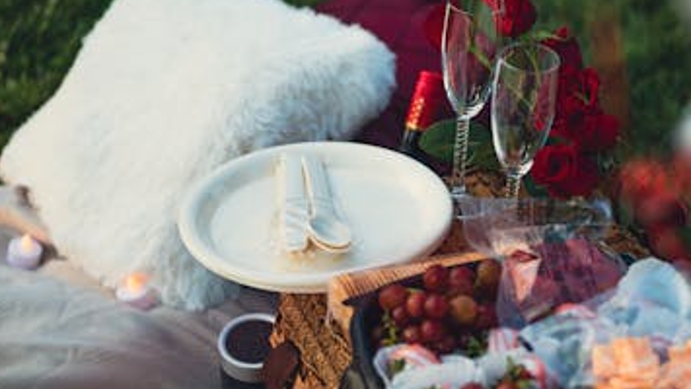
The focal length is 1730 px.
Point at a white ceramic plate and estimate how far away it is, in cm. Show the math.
Location: (361, 197)
Edges: (180, 230), (450, 201)
Apparent span = √((450 - 180)² + (230 - 201)²) = 272 px
Physical span ≈ 26.5 cm
Depth = focal length · physical span / apparent span = 1730 · 26.5 / 272 = 168.5 cm
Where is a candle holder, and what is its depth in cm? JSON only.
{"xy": [244, 370], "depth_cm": 170.8}
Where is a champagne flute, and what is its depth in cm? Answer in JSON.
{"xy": [468, 65], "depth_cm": 162.2}
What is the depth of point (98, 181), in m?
1.951
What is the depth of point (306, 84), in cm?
185.9
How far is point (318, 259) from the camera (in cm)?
160.6
